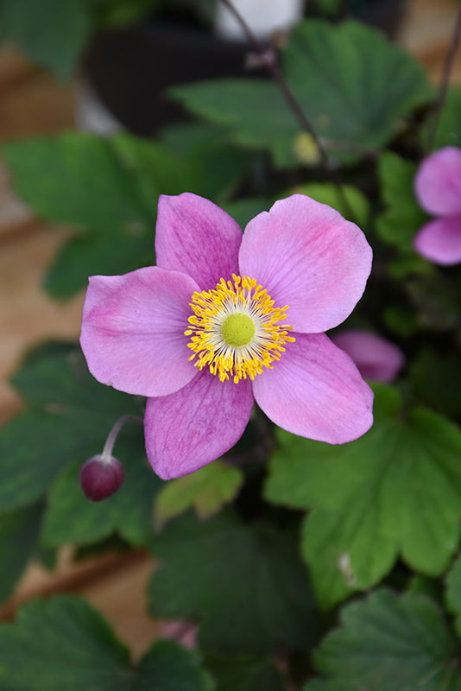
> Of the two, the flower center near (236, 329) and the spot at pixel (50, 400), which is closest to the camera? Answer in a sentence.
In the depth comparison of the flower center near (236, 329) and the spot at pixel (50, 400), the closer one is the flower center near (236, 329).
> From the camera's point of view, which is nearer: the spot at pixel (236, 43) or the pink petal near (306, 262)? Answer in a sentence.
Comparing the spot at pixel (236, 43) with the pink petal near (306, 262), the nearer to the camera is the pink petal near (306, 262).
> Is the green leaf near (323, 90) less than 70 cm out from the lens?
Yes
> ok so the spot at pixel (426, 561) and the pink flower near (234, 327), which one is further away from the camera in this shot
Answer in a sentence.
In terms of distance to the camera, between the spot at pixel (426, 561) and the pink flower near (234, 327) the larger belongs to the spot at pixel (426, 561).
